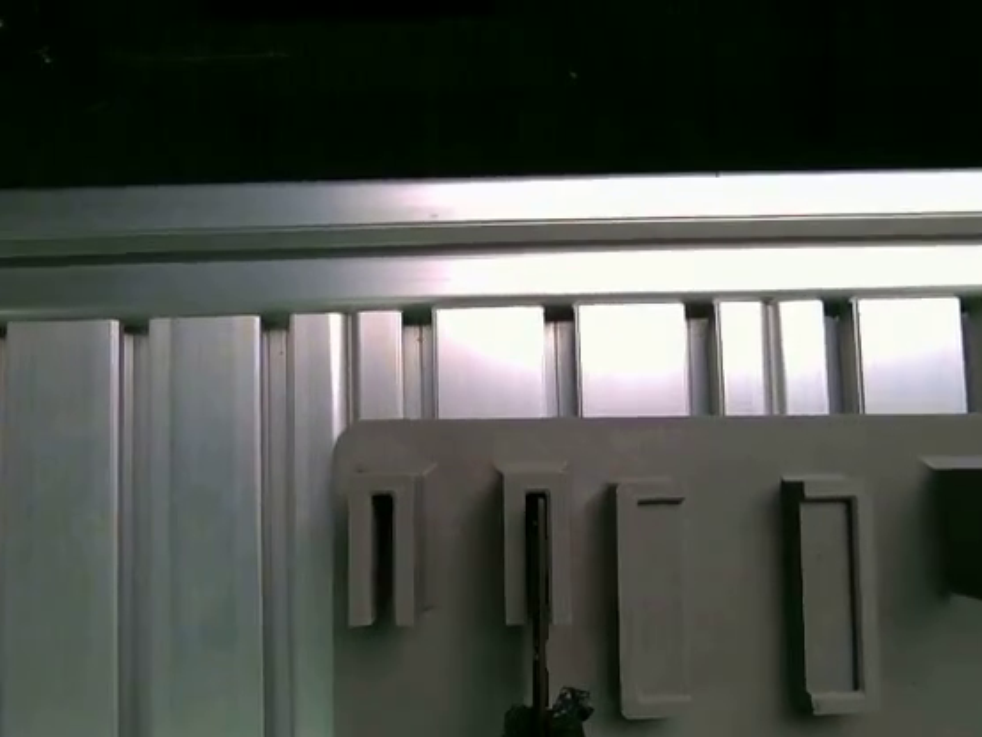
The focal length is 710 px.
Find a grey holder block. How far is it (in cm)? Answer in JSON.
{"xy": [828, 537], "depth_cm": 17.7}
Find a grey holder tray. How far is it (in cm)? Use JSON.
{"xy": [808, 608], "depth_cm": 17.6}
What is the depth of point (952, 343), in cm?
19.7
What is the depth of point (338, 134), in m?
0.975
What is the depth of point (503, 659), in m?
0.184
